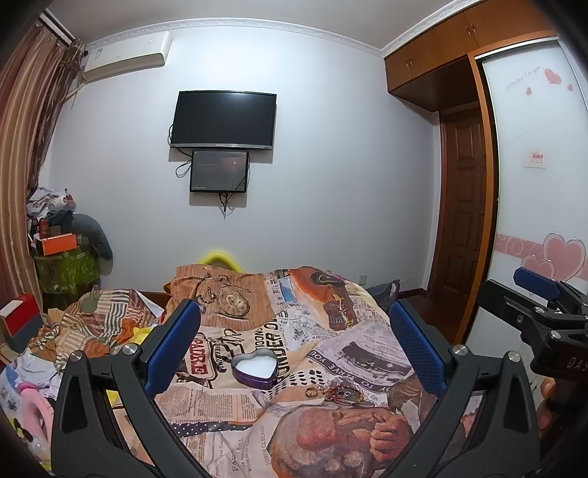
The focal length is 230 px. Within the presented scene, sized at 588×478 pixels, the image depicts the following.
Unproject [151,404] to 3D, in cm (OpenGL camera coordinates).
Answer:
(-4.1, -4.8, -4.1)

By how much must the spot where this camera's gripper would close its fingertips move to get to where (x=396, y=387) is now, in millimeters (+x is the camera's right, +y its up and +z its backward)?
(185, -238, -181)

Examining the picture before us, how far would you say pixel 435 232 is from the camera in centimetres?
202.5

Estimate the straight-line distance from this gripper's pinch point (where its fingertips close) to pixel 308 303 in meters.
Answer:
0.71

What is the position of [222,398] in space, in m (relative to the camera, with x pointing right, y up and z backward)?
(-0.135, -0.301, -0.325)

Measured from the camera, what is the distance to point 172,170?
1.39m

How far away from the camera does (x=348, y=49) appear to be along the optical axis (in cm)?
153.7

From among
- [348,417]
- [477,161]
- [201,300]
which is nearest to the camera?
[348,417]

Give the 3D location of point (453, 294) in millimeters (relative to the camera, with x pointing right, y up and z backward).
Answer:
(1521, -550, -1719)

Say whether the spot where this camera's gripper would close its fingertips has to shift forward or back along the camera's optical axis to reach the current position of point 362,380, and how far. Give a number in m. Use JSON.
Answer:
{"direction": "forward", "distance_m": 0.225}

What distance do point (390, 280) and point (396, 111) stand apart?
5.430 feet

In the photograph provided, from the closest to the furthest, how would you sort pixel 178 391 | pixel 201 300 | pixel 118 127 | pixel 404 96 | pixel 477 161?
1. pixel 178 391
2. pixel 201 300
3. pixel 118 127
4. pixel 477 161
5. pixel 404 96

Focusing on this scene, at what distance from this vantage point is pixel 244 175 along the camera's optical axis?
4.826ft

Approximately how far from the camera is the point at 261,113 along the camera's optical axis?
1.42 meters

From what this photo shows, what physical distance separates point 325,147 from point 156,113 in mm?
1347

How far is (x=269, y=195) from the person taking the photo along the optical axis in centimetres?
161.1

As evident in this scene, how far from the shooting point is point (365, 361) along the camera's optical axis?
0.44 meters

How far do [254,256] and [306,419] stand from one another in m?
1.45

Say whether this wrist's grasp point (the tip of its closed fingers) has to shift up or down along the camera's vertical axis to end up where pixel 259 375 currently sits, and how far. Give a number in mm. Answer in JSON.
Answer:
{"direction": "down", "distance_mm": 242}

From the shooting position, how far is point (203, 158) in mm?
1377

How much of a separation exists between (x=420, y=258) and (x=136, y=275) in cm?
266.4

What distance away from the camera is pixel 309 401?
11.86 inches

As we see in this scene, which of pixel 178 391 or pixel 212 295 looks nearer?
pixel 178 391

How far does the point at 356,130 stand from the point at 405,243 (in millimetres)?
1155

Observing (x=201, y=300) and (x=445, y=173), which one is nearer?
(x=201, y=300)

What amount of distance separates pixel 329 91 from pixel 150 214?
5.624ft
